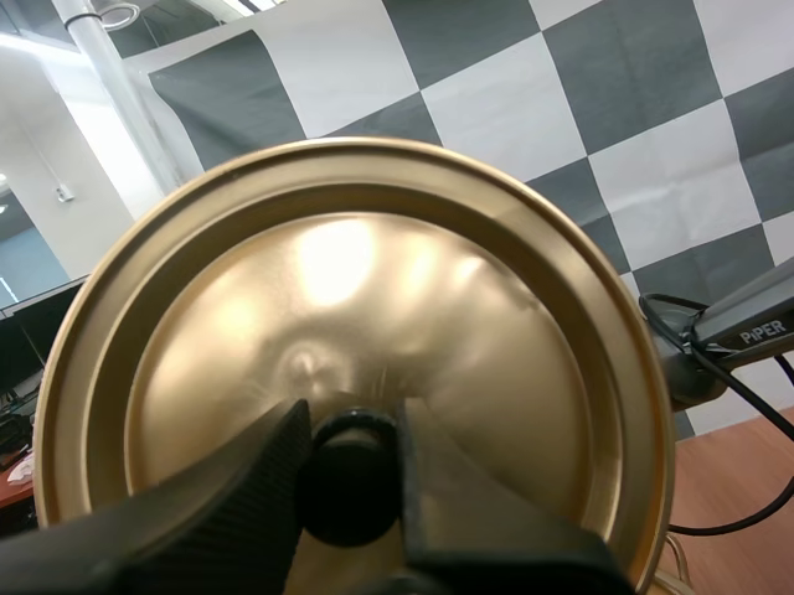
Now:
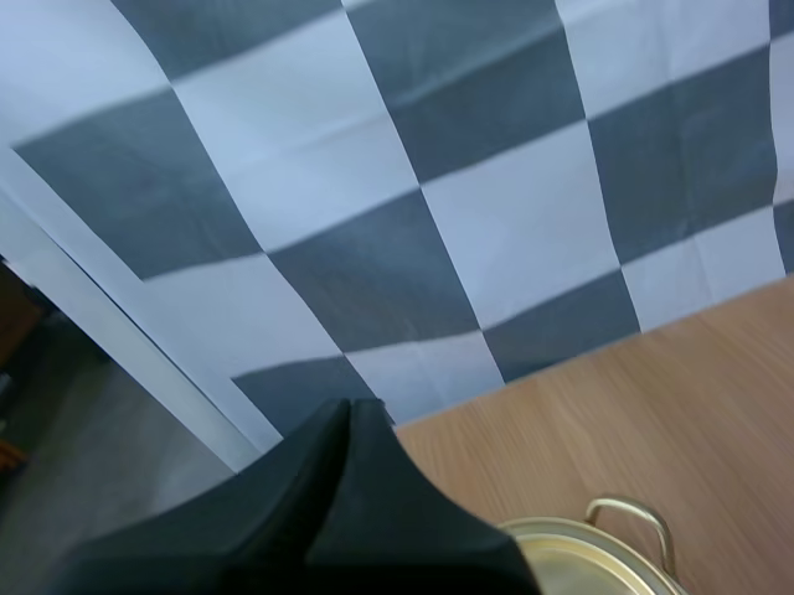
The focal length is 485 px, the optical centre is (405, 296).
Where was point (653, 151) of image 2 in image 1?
[686, 294]
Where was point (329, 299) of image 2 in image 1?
hidden
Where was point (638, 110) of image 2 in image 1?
[670, 266]
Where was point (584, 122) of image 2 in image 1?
[631, 273]
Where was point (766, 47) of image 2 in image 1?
[759, 226]
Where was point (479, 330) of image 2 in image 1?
hidden
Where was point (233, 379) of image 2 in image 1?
hidden
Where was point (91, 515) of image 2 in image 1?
out of view
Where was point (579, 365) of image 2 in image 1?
hidden
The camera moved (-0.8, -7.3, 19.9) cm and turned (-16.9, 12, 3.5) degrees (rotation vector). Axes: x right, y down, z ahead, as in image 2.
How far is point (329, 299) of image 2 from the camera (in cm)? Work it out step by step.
In image 1: hidden, so can't triangulate
Depth ≈ 49.6 cm
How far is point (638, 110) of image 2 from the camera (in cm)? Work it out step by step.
In image 1: (670, 266)
Lens distortion: small
With the camera's turn undone = (670, 266) rotated by (16.9, -12, -3.5) degrees = (556, 111)
Shift in x = 556 − 638 = -82 px
Pixels from centre = 556 − 405 = 151 px
Depth = (focal length × move right − pixels from centre × move ahead) / shift = (485 × (-0.8) − 151 × 19.9) / (-82) = (-388 − 3004.9) / (-82) = -3392.9 / (-82) = 41.4 cm
